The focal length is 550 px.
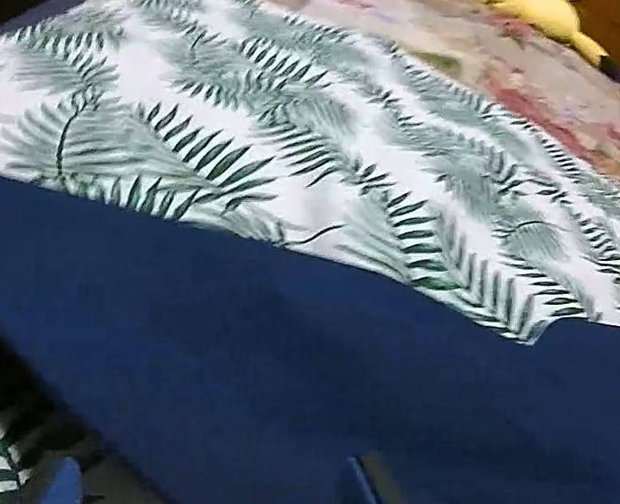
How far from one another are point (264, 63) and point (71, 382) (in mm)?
390

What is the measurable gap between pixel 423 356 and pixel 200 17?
1.555ft

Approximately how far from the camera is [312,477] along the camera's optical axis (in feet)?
0.484

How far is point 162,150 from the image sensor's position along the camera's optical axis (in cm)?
29.8

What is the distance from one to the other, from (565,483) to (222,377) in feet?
0.444

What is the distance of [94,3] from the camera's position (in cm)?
50.2

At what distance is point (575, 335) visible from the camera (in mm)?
292

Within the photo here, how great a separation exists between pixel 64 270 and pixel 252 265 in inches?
2.71

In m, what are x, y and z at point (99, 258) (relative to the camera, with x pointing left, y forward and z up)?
(0.071, 0.177, -0.001)

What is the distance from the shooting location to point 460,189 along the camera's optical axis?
1.330 ft

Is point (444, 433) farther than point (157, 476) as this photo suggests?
Yes

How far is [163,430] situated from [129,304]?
0.046 m

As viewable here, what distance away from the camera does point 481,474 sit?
0.565 ft

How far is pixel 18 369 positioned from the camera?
148 mm

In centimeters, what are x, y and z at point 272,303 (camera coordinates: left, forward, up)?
(1.3, 19.0, -1.8)

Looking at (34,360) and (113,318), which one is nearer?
(34,360)

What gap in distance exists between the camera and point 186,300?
0.582 feet

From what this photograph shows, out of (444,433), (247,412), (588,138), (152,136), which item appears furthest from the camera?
(588,138)

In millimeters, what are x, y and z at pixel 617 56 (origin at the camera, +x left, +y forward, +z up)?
(-998, 1477, 637)

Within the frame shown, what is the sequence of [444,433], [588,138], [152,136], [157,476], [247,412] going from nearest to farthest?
[157,476] < [247,412] < [444,433] < [152,136] < [588,138]

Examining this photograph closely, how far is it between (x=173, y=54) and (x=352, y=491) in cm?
40.4

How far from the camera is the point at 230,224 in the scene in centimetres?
26.3
